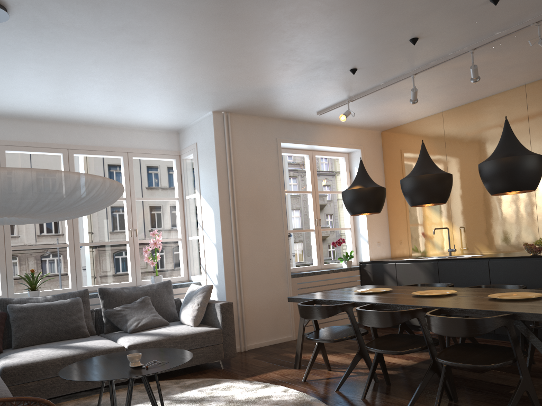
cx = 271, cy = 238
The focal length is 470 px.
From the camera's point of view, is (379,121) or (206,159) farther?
(379,121)

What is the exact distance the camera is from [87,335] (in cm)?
450

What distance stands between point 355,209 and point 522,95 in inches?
106

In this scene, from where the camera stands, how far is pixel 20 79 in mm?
4062

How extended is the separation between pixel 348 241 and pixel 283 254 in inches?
957

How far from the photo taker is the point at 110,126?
5.65 m

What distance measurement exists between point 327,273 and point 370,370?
2726mm

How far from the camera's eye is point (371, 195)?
166 inches

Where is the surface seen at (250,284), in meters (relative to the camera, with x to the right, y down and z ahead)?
(-0.25, 0.54, 5.53)

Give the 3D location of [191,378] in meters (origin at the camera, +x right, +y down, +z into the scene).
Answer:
(-0.75, 1.31, 4.39)

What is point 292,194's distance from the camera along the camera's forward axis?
60.5 meters

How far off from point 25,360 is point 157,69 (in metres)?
2.65

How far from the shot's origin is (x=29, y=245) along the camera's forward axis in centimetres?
5328

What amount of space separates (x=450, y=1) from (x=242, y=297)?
3.55m

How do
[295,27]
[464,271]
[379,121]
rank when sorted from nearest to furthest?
[295,27] < [464,271] < [379,121]

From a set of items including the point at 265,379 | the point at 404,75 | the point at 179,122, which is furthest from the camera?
the point at 179,122

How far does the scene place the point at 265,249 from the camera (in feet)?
18.7

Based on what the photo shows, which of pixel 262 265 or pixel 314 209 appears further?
pixel 314 209

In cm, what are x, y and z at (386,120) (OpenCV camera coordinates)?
(158, -161, 640)

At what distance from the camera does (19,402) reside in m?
1.60

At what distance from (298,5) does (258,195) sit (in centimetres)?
274

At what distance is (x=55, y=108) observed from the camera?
16.1 feet

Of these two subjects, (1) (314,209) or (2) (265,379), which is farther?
(1) (314,209)
